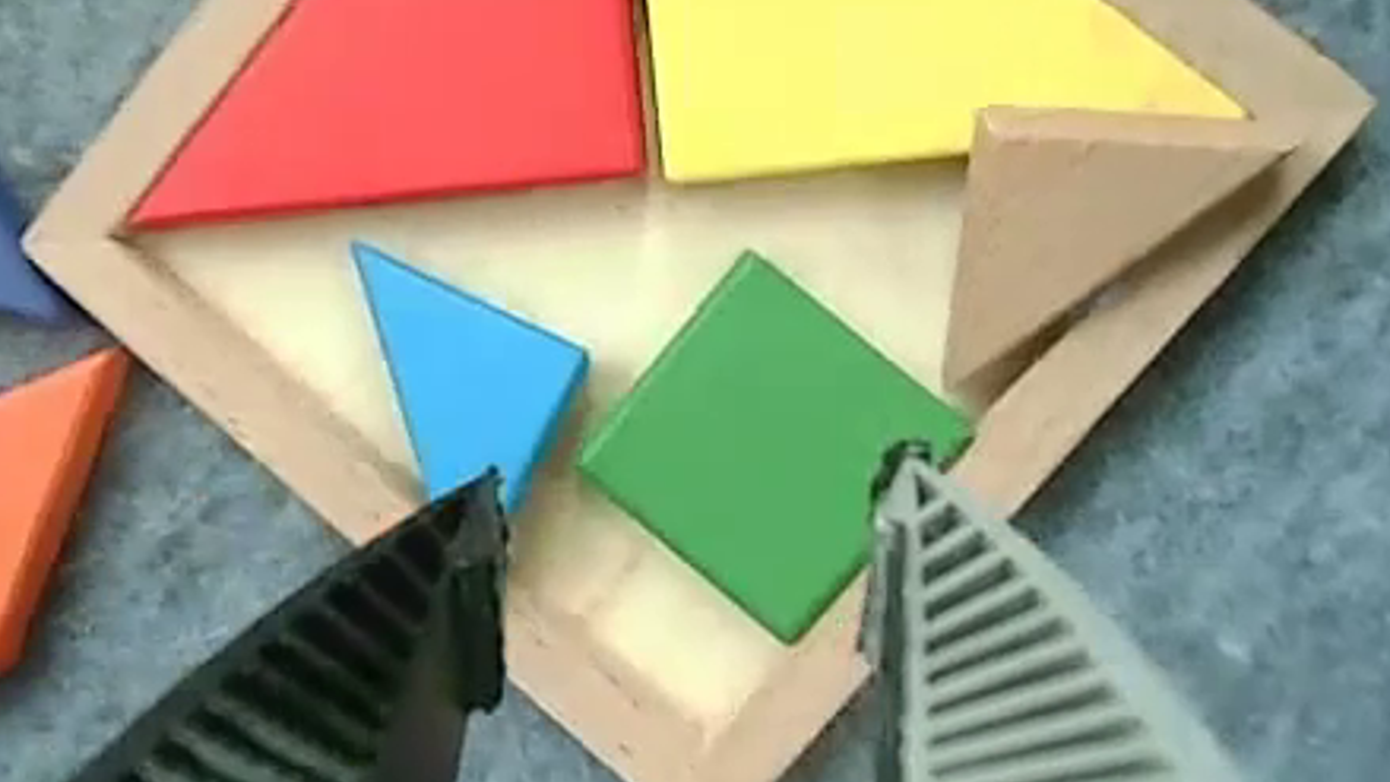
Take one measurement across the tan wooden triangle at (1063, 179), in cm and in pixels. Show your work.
Real span ~ 2.3 cm
Opposite edges: (1013, 110), (1128, 268)
Span in pixels = sqrt((1128 - 1013)**2 + (268 - 110)**2) = 195 px
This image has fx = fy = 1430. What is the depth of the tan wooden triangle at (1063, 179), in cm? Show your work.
Depth = focal length * real span / span in pixels = 1430 * 2.3 / 195 = 16.9 cm
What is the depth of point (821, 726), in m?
0.175
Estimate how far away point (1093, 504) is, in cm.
17.6
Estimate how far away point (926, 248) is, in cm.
17.6
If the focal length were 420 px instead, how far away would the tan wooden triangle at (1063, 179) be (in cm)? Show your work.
Depth = focal length * real span / span in pixels = 420 * 2.3 / 195 = 5.0 cm
